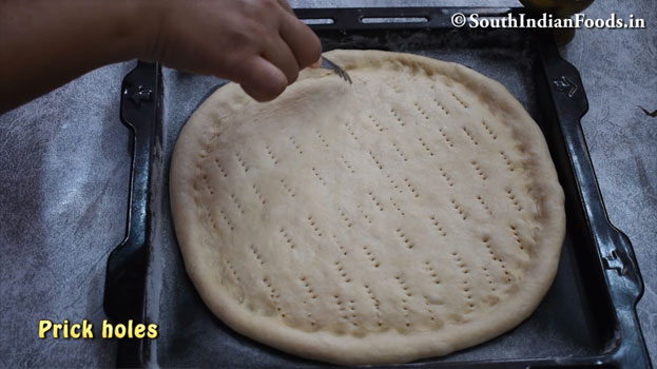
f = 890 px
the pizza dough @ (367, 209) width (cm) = 33
